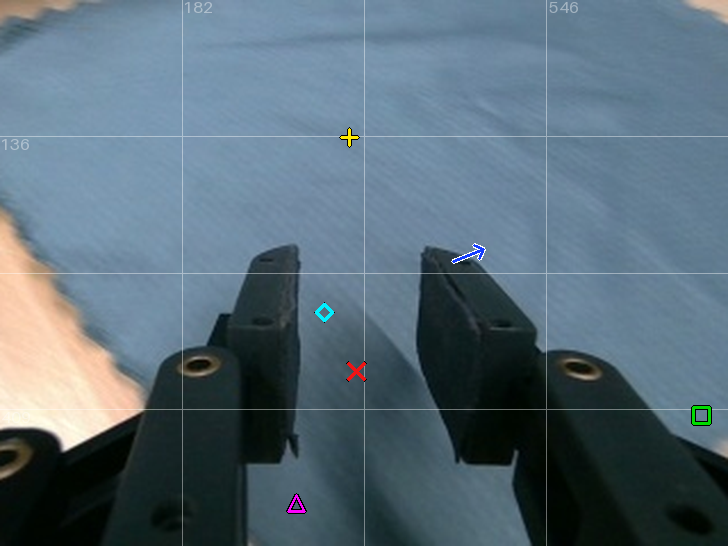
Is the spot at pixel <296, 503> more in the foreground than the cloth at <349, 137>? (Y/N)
Y
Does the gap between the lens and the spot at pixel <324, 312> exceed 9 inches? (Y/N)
N
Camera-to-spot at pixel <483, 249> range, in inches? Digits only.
5.4
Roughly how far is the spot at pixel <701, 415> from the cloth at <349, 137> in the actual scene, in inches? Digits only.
4.6
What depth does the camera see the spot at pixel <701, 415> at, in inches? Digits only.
4.6
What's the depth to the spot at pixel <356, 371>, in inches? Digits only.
4.6
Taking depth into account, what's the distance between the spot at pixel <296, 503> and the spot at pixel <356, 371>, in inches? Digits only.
1.2
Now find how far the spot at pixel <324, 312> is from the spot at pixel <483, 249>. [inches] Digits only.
1.9
